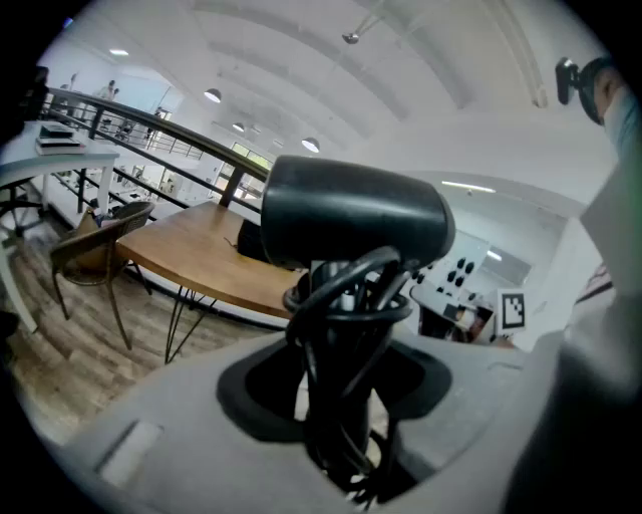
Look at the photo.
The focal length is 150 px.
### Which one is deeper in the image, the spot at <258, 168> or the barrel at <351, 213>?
It would be the spot at <258, 168>.

